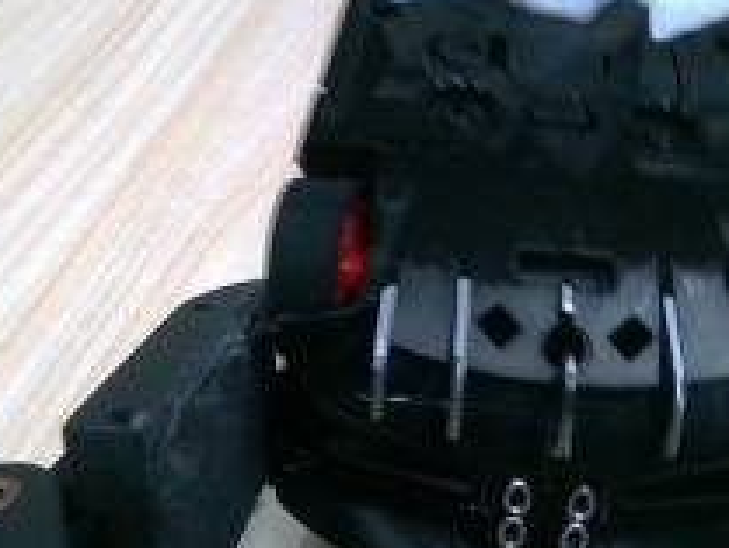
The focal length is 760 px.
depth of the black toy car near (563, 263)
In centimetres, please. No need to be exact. 7 cm
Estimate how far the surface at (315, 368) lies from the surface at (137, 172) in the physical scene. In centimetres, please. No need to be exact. 9 cm
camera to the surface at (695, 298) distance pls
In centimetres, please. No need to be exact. 7 cm
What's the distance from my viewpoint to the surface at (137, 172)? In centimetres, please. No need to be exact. 16 cm
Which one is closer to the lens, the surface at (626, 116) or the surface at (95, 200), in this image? the surface at (626, 116)
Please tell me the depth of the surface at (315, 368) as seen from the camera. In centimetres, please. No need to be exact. 7 cm
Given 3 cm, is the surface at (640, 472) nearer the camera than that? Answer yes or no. no
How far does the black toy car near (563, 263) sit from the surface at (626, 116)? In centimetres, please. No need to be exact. 2 cm
